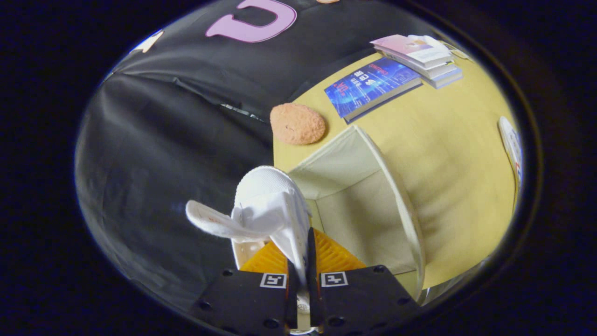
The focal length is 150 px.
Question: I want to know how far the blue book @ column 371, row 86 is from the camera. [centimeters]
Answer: 31.1 centimeters

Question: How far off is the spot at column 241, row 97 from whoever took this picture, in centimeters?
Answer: 63.1 centimeters

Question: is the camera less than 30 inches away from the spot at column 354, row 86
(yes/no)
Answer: yes

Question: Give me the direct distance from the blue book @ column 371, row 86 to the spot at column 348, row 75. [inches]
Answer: 4.8 inches

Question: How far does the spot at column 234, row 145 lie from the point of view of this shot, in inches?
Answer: 25.3 inches

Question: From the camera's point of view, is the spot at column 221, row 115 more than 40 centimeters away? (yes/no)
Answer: yes

